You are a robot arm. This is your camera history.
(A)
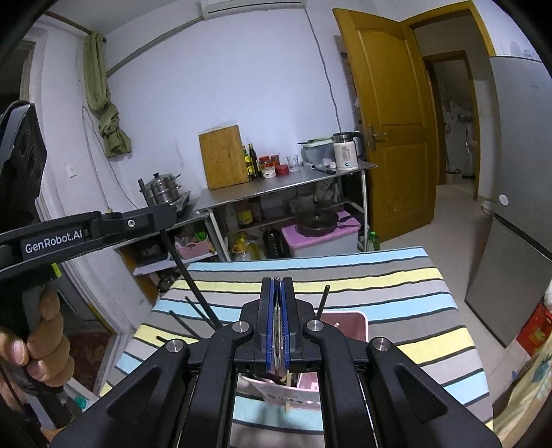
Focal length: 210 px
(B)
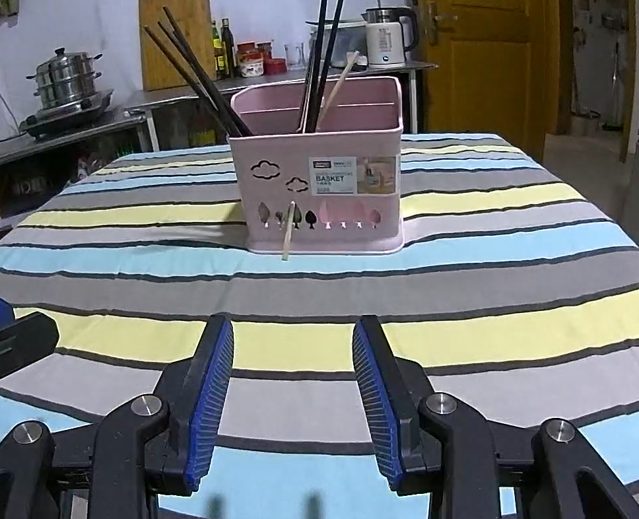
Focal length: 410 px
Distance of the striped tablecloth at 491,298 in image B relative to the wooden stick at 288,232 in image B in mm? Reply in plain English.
The Euclidean distance from the wooden stick at 288,232 in image B to the striped tablecloth at 491,298 in image B measures 179 millimetres.
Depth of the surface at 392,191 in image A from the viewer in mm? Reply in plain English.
The distance between the lens and the surface at 392,191 in image A is 1487 millimetres.
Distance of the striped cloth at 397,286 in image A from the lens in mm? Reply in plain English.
The striped cloth at 397,286 in image A has a depth from the camera of 404 millimetres.
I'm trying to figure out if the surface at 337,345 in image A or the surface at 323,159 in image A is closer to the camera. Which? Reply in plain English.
Of the surface at 337,345 in image A and the surface at 323,159 in image A, nearest the camera position is the surface at 337,345 in image A.
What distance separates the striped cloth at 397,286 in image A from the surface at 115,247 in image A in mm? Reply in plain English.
The striped cloth at 397,286 in image A and the surface at 115,247 in image A are 1521 millimetres apart.
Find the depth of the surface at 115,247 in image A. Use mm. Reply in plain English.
The surface at 115,247 in image A has a depth from the camera of 1125 millimetres.
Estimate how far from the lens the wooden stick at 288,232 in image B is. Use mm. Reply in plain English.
The distance between the lens and the wooden stick at 288,232 in image B is 354 millimetres.
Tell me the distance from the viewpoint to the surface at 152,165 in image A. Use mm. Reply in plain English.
The distance between the camera and the surface at 152,165 in image A comes out to 1426 millimetres.
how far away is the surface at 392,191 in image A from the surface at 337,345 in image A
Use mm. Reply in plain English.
The actual distance between the surface at 337,345 in image A and the surface at 392,191 in image A is close to 1728 millimetres.
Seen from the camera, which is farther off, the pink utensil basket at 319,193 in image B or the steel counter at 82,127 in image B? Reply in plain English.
Of the pink utensil basket at 319,193 in image B and the steel counter at 82,127 in image B, the camera is farther from the steel counter.
